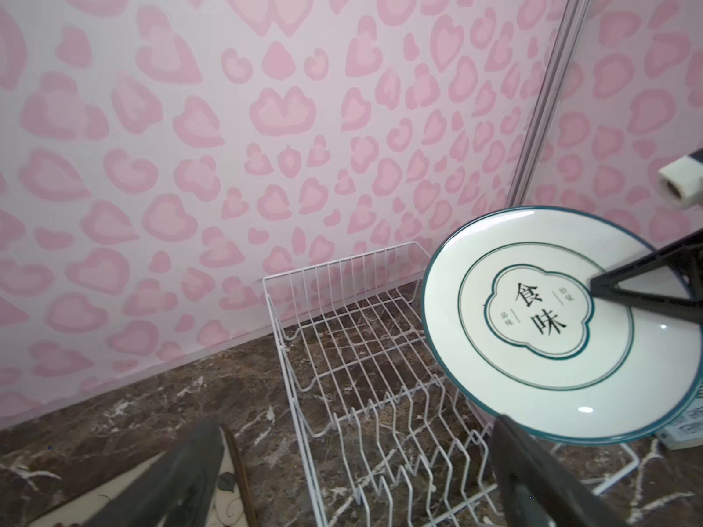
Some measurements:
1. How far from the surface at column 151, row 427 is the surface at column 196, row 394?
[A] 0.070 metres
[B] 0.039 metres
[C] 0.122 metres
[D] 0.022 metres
A
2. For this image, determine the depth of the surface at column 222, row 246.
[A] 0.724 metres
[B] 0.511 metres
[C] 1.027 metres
B
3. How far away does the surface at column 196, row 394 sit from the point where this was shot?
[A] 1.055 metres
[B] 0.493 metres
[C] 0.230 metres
B
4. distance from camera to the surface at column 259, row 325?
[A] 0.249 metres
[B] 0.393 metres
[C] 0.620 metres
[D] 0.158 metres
C
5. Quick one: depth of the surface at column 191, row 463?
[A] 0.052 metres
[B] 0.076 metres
B
